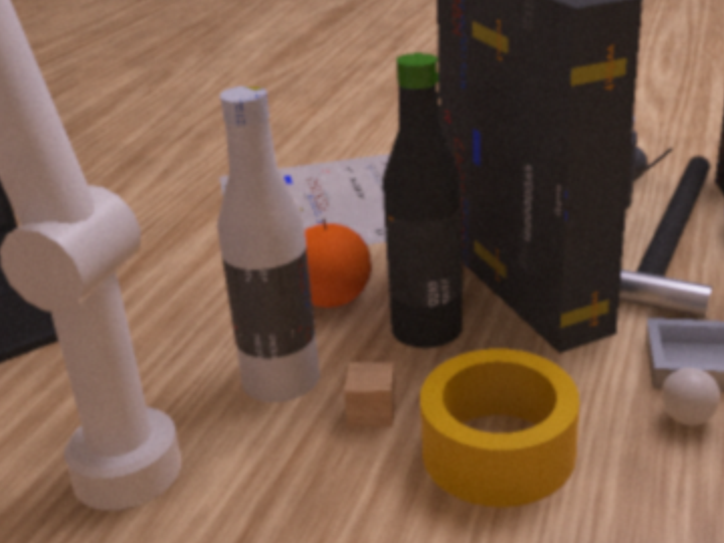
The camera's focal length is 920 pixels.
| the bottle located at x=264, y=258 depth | 637 mm |
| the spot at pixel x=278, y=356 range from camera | 679 mm |
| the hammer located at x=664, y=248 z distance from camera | 807 mm |
